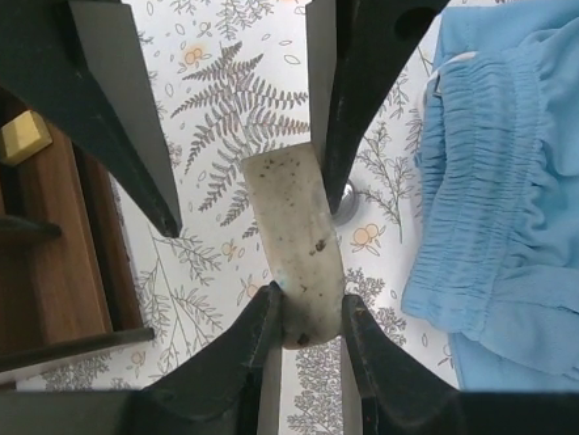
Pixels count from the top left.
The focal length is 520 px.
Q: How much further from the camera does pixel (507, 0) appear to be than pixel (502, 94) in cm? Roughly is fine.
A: 6
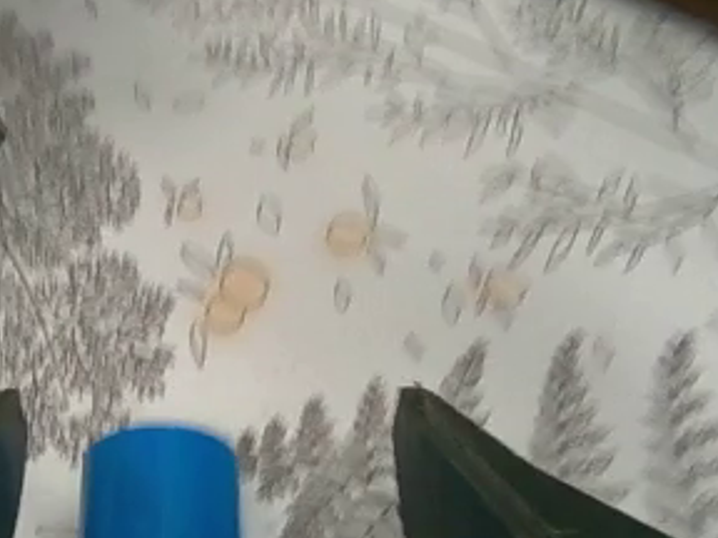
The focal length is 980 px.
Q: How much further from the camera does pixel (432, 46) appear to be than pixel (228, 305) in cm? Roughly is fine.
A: 3
